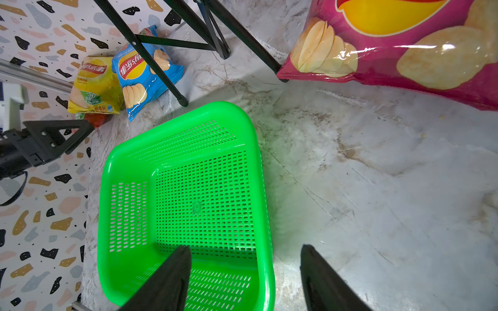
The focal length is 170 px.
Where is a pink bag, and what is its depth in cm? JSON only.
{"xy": [424, 46], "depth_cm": 15.5}
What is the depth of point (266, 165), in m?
0.291
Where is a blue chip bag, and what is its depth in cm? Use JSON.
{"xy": [142, 85], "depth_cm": 39.8}
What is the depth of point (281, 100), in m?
0.291
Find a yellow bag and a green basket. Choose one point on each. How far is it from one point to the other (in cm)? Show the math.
Yellow bag: pixel (96, 96), depth ≈ 49.2 cm
Green basket: pixel (182, 187), depth ≈ 38.1 cm
Difference across the image ≈ 35.9 cm
Depth difference = 49.2 - 38.1 = 11.1 cm
Total distance = √(difference across the image² + depth difference²) = √(35.9² + 11.1²) = 37.6 cm
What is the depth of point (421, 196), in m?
0.193
